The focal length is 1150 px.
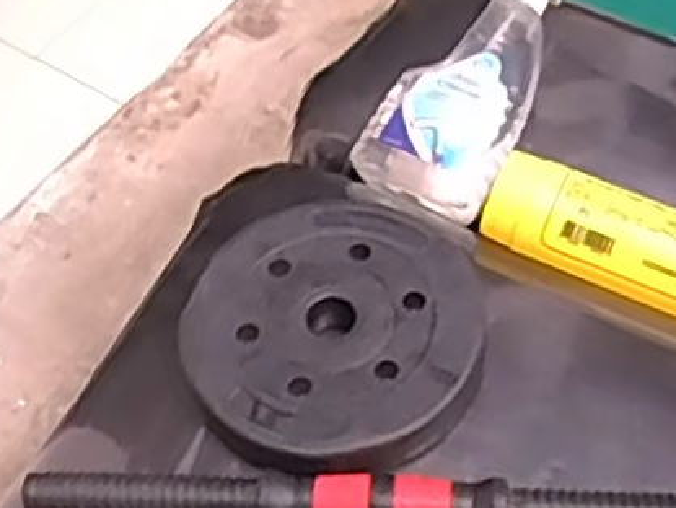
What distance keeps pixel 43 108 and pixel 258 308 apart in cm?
139.9

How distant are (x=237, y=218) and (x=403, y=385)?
0.196 meters

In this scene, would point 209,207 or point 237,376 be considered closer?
point 237,376

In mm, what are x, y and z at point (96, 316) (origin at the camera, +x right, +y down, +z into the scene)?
(-292, 76, 1395)

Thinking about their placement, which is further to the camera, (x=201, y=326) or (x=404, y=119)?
(x=404, y=119)

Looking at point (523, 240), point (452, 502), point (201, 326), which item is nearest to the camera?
point (452, 502)

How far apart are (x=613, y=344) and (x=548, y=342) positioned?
4.1cm

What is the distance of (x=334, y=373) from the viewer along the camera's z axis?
64.2 centimetres

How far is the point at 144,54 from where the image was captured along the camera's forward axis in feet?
7.267

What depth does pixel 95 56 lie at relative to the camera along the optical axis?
7.169 ft

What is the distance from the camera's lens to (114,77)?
2.198 metres

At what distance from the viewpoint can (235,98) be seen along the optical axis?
5.244 feet

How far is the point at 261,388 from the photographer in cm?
63.9

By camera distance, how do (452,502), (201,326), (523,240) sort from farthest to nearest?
(523,240)
(201,326)
(452,502)

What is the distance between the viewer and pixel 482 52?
0.789m

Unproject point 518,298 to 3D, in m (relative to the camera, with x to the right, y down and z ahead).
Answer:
(0.116, 0.029, 0.737)

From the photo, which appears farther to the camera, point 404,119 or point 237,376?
point 404,119

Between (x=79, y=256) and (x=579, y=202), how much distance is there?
87.0cm

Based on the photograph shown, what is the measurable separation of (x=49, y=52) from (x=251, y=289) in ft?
5.261

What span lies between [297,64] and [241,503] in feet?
3.578

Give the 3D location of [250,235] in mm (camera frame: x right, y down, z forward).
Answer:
(-54, -11, 705)

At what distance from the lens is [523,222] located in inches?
28.95

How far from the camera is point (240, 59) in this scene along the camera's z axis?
1.637 meters
